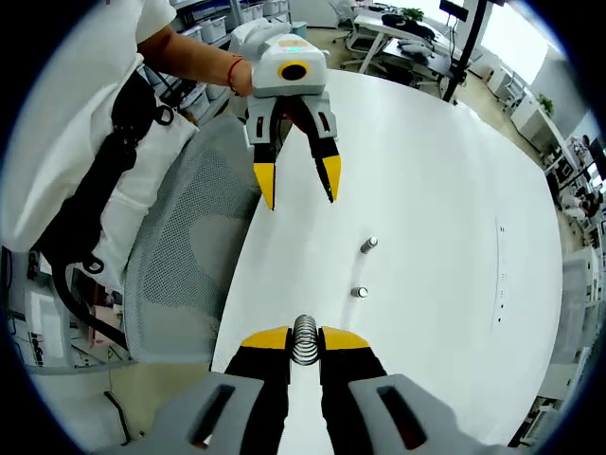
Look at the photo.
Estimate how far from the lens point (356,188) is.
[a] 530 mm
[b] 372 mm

[b] 372 mm

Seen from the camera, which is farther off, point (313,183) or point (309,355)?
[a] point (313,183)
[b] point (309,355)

[a] point (313,183)

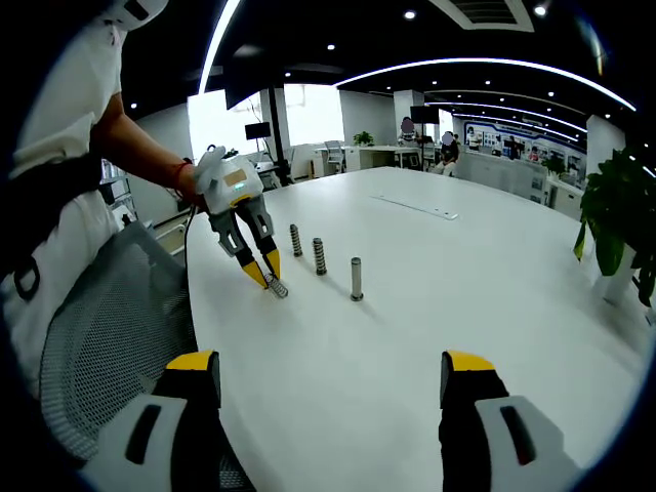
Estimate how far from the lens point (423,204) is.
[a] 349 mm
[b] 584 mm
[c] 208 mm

[b] 584 mm

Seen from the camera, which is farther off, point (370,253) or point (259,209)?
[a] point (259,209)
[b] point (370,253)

[b] point (370,253)

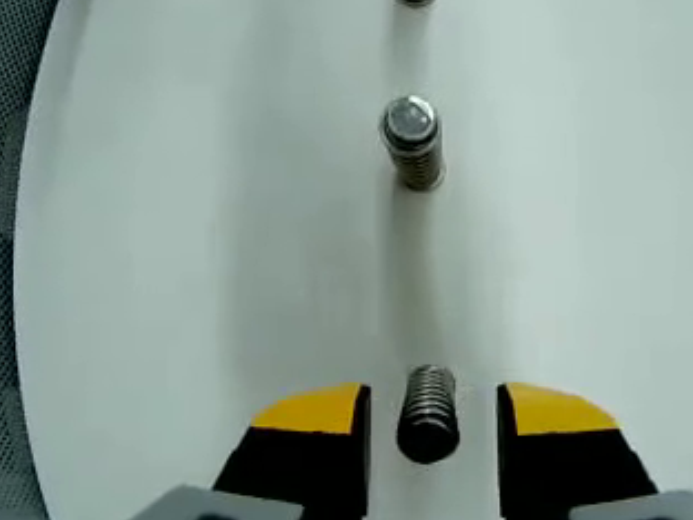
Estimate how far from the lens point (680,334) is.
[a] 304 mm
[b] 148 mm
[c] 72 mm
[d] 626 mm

[b] 148 mm

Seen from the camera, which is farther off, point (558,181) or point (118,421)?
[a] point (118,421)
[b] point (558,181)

[a] point (118,421)

